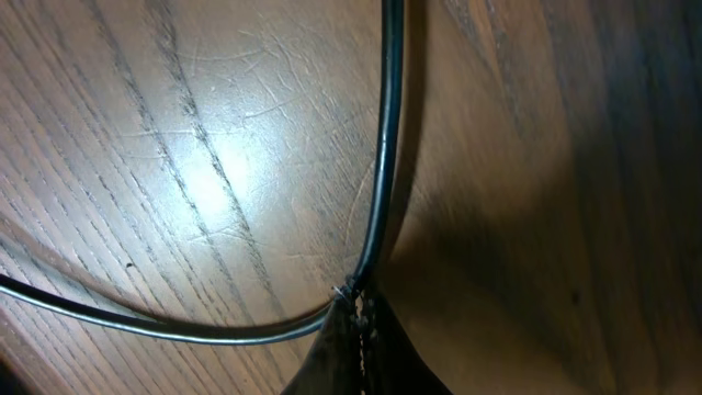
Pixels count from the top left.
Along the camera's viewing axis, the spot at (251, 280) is 10.8 centimeters out.
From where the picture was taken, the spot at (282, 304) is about 10.9 centimeters away.
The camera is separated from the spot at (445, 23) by 7.8 centimeters.
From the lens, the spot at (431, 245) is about 9.5 centimeters away.
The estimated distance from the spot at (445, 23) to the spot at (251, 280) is 8.6 centimeters.
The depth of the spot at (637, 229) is 8.6 centimeters.
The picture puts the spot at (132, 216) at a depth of 10.6 centimeters.
